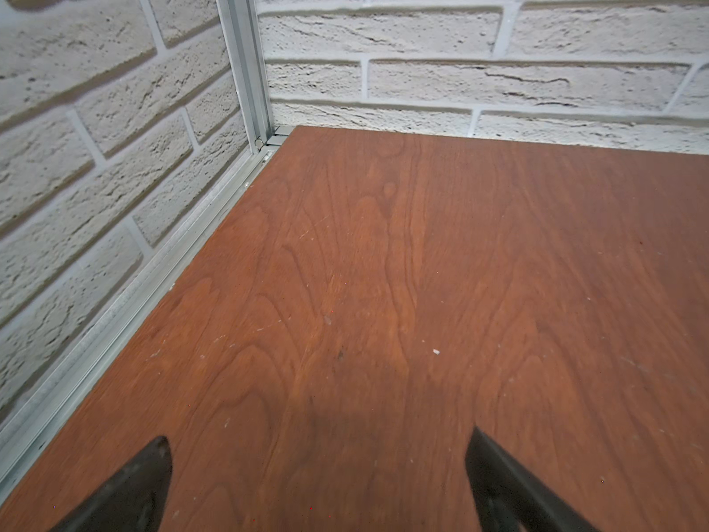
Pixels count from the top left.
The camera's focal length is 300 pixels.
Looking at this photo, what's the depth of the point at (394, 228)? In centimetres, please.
27.5 centimetres.
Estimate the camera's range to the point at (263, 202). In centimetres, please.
30.0 centimetres.
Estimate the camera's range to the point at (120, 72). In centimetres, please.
23.6 centimetres.
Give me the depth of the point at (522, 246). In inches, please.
10.3 inches.
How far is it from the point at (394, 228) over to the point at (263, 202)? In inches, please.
5.3 inches.
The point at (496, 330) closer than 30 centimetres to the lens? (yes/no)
Yes.
